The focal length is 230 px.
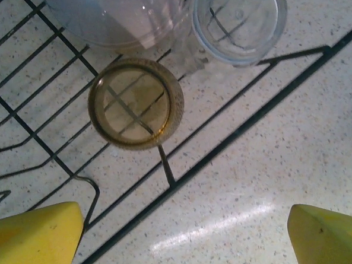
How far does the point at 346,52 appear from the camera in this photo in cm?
23.3

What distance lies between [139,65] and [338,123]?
0.225 m

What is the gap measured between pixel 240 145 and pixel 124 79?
0.444ft

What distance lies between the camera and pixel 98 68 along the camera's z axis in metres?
0.229

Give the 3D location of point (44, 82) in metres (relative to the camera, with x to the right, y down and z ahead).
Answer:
(-0.130, -0.049, 0.229)

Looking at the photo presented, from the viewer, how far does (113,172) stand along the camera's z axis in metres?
0.240

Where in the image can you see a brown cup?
(135, 104)

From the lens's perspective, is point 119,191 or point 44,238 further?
point 119,191

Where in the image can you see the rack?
(240, 128)

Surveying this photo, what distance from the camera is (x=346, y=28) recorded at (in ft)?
0.755

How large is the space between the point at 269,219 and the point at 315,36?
19.9cm

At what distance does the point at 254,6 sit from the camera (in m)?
0.132

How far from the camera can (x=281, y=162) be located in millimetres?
243

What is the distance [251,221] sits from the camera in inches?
9.77

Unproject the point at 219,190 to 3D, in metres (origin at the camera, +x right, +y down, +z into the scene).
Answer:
(0.046, 0.062, 0.244)

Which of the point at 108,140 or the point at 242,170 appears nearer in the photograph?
the point at 108,140

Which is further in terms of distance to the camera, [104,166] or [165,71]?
[104,166]

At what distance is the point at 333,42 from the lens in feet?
0.759

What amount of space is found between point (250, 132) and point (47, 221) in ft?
0.670
